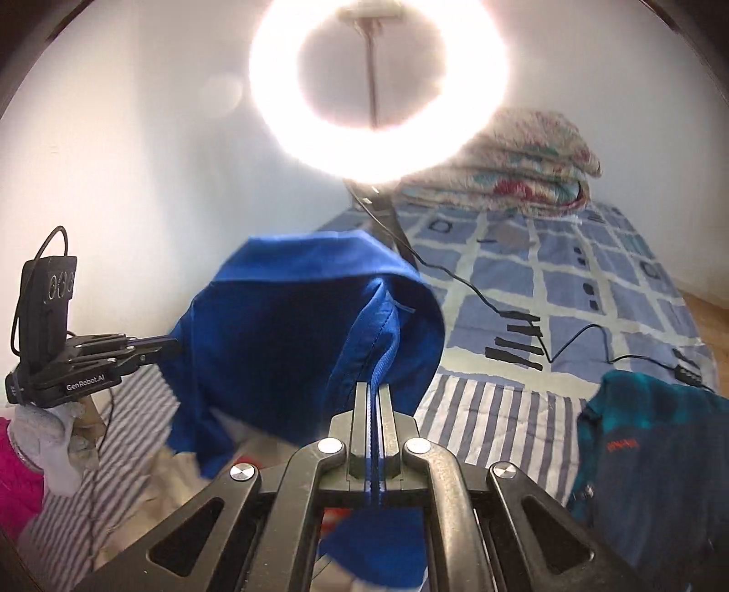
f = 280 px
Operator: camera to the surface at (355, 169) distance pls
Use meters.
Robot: Around 0.260 m.
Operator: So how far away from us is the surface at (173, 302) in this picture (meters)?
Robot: About 0.474 m from the camera.
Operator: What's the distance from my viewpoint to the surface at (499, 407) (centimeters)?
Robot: I'd estimate 26.0 cm.
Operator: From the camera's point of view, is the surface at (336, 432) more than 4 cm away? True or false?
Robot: True.
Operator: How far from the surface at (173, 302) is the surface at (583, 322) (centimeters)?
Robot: 74.0 cm or so.
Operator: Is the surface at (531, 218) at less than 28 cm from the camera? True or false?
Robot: False.
